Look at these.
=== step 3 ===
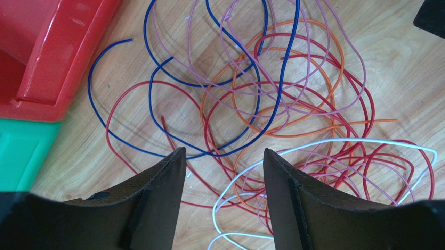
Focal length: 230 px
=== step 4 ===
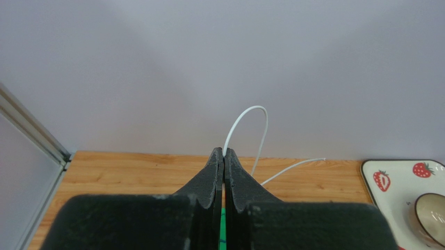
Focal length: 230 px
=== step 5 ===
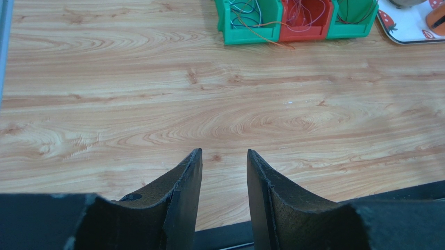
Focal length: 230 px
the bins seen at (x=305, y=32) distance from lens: 0.496 m
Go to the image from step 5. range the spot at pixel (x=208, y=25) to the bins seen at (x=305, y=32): 0.216 m
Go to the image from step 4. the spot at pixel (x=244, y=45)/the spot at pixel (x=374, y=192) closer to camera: the spot at pixel (x=244, y=45)
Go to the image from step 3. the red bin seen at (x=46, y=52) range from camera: 0.133 m
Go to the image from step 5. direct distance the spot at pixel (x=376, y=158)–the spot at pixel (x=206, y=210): 0.372 m
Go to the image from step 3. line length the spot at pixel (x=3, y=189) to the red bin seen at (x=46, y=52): 0.121 m
